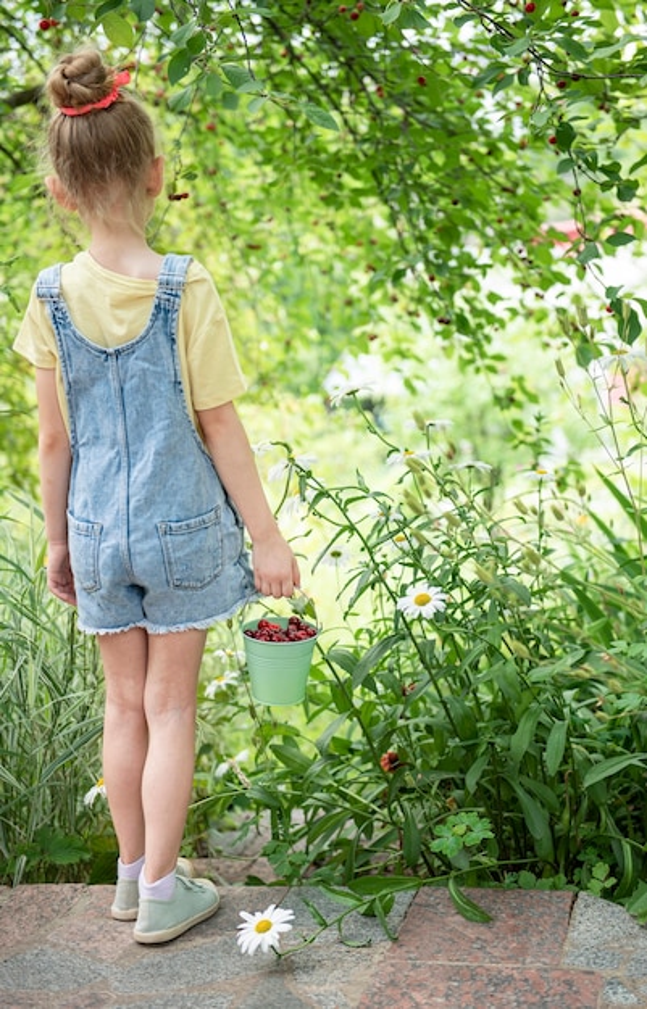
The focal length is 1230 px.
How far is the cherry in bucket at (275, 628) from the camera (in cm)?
198.9
